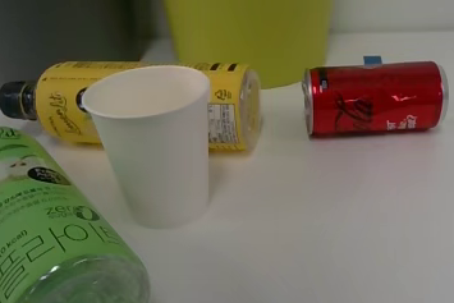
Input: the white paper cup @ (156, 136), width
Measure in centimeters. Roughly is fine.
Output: 6 cm or so.
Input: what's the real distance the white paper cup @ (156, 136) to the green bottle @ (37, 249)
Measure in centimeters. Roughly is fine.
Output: The distance is about 9 cm.
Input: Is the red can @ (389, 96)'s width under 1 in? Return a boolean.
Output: false
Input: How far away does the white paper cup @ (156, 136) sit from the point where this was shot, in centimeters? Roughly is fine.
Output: That's 27 cm.
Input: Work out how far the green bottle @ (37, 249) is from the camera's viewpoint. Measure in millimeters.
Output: It's 200 mm away.
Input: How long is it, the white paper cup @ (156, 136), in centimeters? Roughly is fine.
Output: Somewhere around 10 cm.
